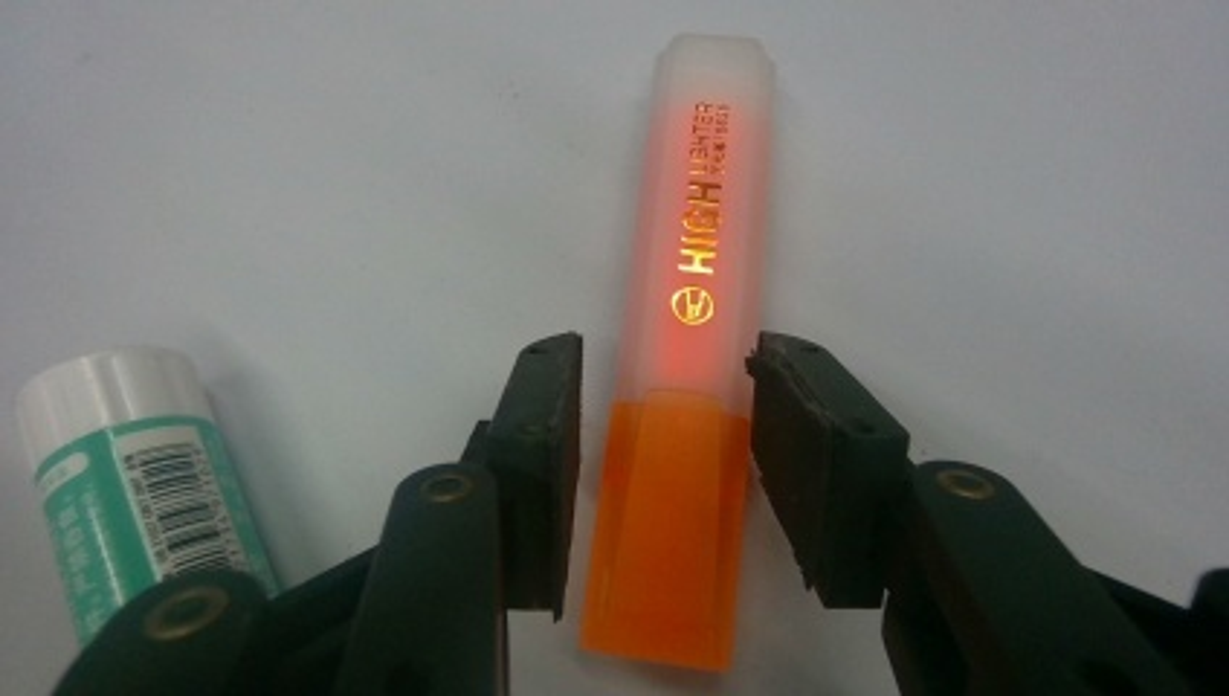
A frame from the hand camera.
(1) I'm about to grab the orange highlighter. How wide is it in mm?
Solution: 21 mm
